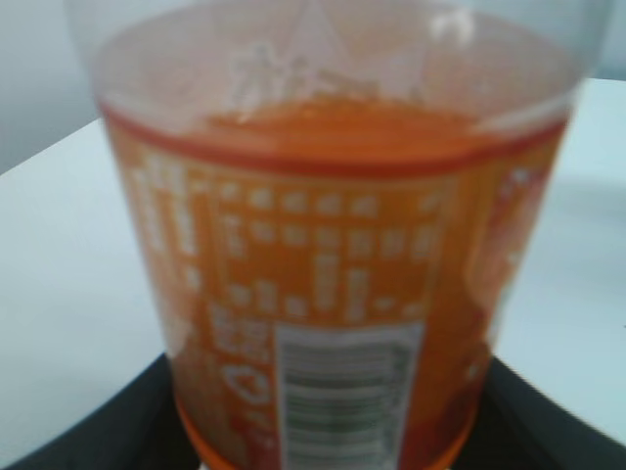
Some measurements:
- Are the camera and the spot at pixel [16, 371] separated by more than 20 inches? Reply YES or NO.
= NO
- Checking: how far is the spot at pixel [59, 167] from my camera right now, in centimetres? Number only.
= 38.1
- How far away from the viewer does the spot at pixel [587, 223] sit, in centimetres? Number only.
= 30.2
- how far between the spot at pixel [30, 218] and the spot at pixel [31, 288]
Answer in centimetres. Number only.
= 7.5
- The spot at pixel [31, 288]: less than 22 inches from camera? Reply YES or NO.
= YES
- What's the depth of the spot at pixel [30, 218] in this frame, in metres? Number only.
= 0.326
